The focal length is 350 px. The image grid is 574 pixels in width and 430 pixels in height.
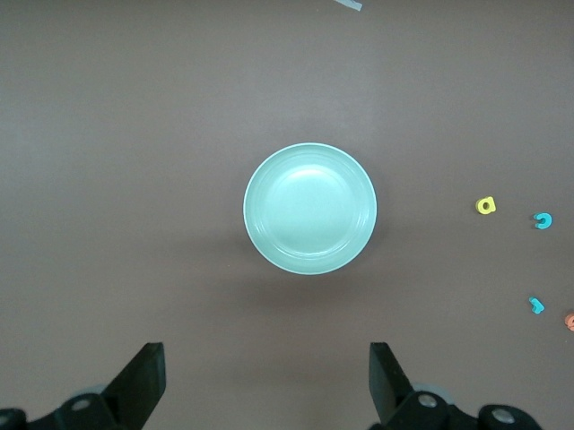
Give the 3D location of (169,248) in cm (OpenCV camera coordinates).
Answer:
(-19.3, 4.7, 55.4)

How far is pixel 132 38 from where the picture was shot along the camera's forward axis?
0.510m

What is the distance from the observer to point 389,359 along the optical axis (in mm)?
131

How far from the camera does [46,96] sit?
52.6 centimetres

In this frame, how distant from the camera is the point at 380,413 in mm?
129

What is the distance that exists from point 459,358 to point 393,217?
26.3 centimetres

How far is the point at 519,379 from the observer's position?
0.569 meters

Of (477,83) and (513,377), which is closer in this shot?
(477,83)

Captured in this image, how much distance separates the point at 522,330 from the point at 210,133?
58.7 centimetres

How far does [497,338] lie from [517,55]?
436 mm

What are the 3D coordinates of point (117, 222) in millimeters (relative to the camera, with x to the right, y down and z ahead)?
(-275, 6, 550)

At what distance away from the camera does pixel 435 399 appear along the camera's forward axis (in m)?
0.103

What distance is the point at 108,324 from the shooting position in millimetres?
575

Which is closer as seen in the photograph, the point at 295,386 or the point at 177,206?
the point at 177,206

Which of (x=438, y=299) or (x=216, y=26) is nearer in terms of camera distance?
(x=216, y=26)

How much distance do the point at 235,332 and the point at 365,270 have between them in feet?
0.772

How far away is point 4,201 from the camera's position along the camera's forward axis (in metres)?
0.551

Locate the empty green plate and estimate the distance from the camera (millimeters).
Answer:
(311, 209), 532 millimeters
